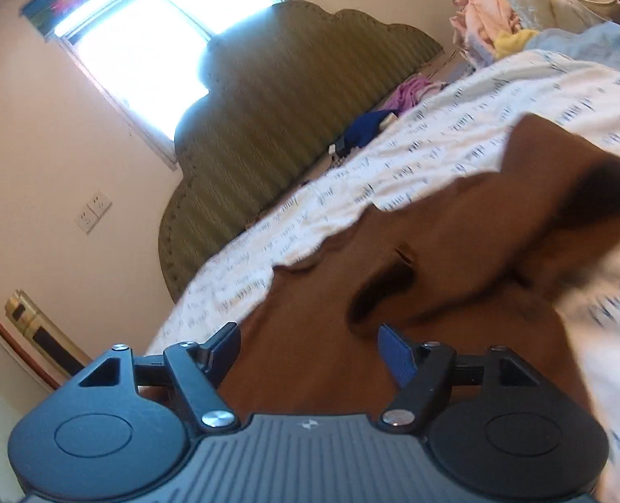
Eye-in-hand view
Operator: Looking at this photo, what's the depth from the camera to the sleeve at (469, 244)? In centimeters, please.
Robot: 19
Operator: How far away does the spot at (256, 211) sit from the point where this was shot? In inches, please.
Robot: 48
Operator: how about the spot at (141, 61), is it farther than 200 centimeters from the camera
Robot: nope
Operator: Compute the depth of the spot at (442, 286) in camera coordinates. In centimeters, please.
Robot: 19
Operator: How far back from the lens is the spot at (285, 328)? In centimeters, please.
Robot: 31
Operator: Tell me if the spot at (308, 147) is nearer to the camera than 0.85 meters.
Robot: nope
